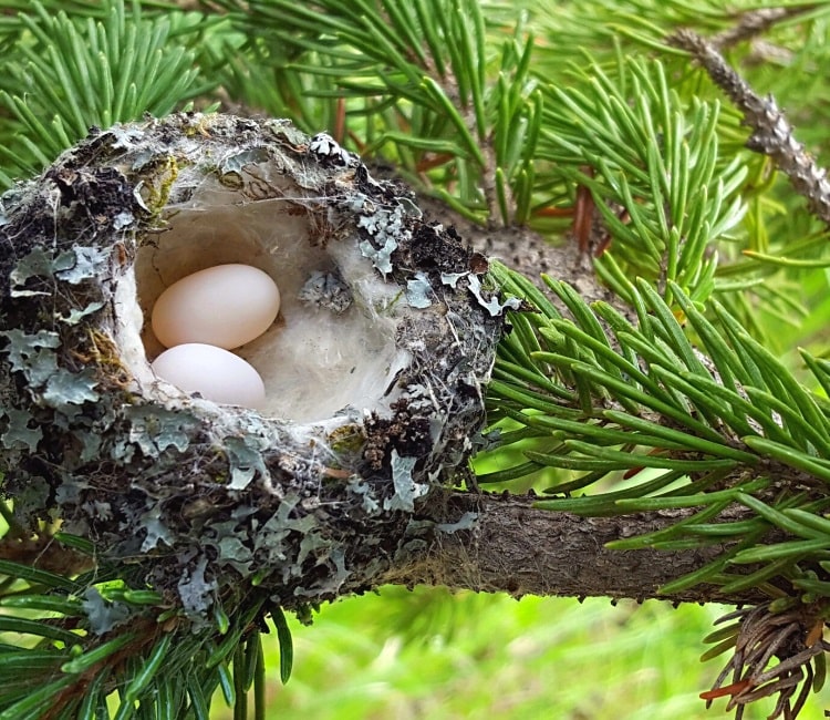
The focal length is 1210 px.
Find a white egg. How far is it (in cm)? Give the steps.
Position in the image: (217, 307)
Endpoints: (151, 321), (279, 294)
Apparent size = sqrt((279 - 151)^2 + (321 - 294)^2) = 131 px
Real size: about 1.4 cm
Depth = focal length * real size / apparent size = 1210 * 1.4 / 131 = 12.9 cm
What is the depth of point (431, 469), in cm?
10.2
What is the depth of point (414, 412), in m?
0.103
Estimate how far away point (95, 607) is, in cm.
9.0
